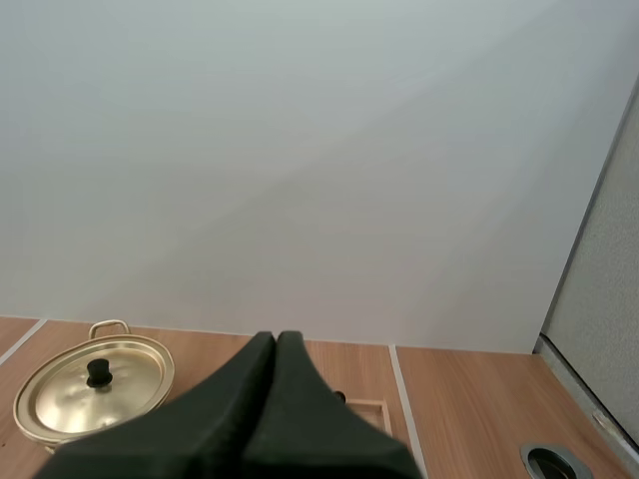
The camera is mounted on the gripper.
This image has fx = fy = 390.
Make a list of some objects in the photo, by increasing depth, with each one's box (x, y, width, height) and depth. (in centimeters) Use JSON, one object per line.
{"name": "gold metal pot", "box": [14, 320, 161, 131], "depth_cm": 45.4}
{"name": "wooden tray", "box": [346, 399, 46, 36], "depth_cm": 53.5}

